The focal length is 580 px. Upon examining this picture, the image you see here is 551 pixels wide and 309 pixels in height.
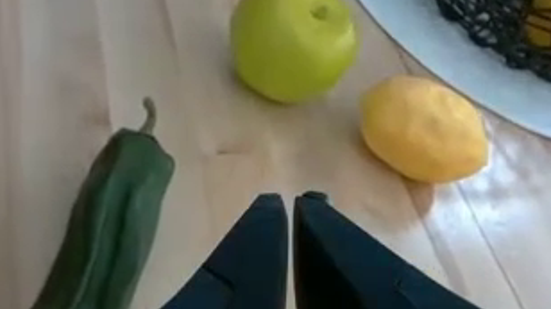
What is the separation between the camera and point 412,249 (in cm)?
32.2

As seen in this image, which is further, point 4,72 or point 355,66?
point 355,66

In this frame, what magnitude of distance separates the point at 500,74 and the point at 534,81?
0.123 feet

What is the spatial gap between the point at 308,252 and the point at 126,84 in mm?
243

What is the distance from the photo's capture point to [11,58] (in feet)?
0.941

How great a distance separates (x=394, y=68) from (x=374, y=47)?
0.023 metres

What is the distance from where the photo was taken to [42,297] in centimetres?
21.3

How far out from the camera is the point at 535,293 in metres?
0.341

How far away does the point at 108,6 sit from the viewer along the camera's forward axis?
1.122 ft

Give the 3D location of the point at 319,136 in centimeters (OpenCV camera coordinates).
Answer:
(2.5, -1.1, 34.9)

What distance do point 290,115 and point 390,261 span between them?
0.897 ft

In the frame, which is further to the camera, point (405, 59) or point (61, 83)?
point (405, 59)

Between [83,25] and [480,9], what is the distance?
31.9 centimetres

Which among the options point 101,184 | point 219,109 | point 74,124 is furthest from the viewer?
point 219,109

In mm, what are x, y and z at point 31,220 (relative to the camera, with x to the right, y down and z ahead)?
(-102, 28, 239)

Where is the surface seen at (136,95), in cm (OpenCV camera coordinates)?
(-7.5, -3.2, 30.8)

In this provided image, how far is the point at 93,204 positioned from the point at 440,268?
0.193 m

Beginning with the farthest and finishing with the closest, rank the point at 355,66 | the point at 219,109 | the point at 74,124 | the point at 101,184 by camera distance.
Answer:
the point at 355,66
the point at 219,109
the point at 74,124
the point at 101,184

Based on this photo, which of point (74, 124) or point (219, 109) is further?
point (219, 109)

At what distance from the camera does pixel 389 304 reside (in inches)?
2.63

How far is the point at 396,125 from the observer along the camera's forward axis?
334mm

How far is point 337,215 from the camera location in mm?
94

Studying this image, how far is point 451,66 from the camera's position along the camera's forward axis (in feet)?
1.513
